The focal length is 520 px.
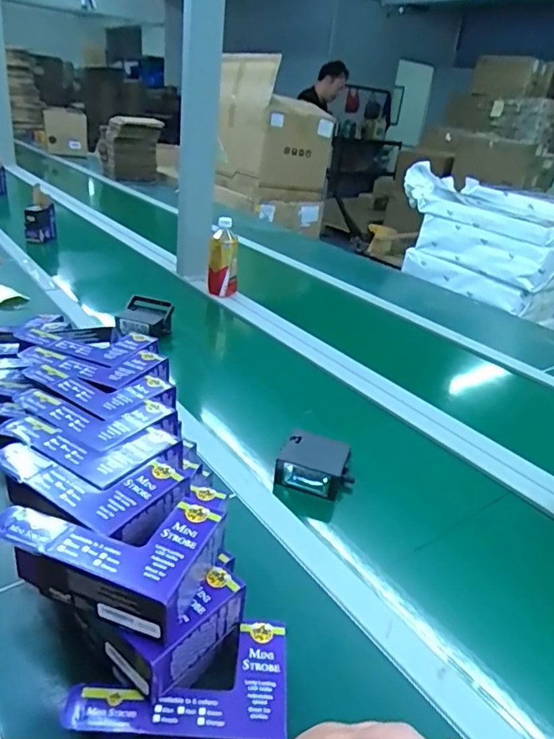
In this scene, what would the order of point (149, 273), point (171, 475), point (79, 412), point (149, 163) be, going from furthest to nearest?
point (149, 163), point (149, 273), point (79, 412), point (171, 475)

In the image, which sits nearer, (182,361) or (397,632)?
(397,632)

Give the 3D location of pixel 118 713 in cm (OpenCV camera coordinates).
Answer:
(-11.3, 24.5, 37.3)

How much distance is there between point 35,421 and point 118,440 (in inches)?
3.66

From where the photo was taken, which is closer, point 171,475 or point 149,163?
point 171,475

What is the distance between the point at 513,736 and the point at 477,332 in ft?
4.14

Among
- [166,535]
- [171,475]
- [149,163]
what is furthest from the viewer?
[149,163]

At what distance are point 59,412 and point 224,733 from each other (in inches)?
12.87

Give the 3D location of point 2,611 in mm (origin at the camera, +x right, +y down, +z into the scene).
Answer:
(-254, 224, 484)

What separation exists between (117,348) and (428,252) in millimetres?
1626

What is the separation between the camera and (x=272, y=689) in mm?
396

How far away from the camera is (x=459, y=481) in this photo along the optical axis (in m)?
1.05

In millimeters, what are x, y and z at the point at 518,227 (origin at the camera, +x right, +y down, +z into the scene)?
(818, -480, 1773)

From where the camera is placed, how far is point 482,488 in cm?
99.8

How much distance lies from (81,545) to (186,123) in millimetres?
1303

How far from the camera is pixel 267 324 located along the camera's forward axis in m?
1.30

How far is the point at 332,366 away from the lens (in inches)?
44.25

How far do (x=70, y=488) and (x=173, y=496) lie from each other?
85 mm

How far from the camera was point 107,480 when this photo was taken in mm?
454

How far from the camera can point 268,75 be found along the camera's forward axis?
2115 millimetres

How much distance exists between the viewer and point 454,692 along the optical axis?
45.2 cm

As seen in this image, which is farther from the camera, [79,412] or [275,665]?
[79,412]

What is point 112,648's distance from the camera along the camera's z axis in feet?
1.30
